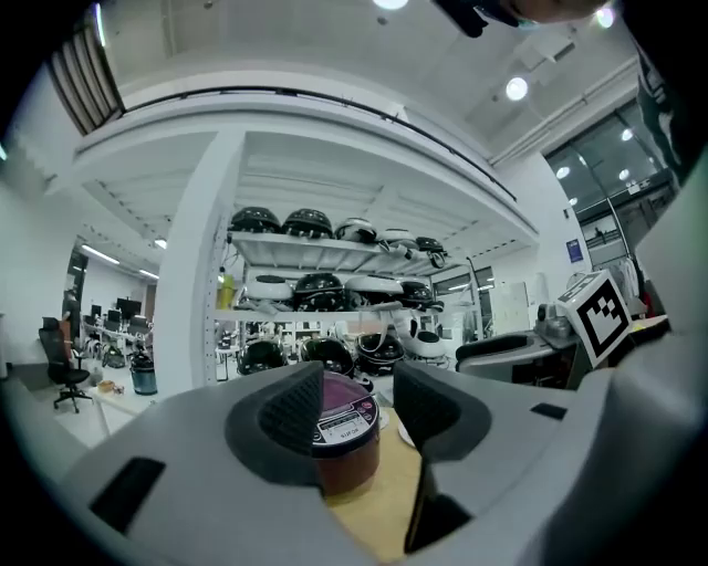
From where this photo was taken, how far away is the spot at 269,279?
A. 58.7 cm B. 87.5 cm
B
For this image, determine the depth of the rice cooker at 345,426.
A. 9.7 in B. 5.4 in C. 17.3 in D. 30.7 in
A
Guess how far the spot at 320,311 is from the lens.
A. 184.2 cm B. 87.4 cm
B
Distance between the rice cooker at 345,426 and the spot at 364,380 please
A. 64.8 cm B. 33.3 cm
A
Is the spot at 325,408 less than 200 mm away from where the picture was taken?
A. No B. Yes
A
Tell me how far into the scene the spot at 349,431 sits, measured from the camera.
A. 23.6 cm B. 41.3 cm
A
